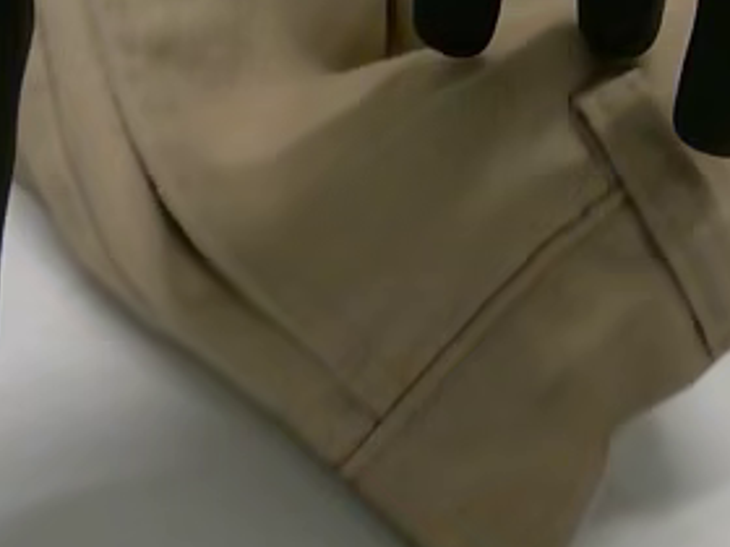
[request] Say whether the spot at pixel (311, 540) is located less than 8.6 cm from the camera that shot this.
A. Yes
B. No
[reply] B.
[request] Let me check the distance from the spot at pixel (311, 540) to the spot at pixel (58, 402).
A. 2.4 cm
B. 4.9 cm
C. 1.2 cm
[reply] B.
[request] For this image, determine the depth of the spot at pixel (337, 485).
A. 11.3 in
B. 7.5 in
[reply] B.
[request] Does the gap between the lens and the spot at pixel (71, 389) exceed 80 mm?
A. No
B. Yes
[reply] B.
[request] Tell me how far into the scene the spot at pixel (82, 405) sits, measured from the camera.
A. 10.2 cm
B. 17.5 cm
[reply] B.
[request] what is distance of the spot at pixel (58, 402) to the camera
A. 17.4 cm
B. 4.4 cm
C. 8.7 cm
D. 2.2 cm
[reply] A.
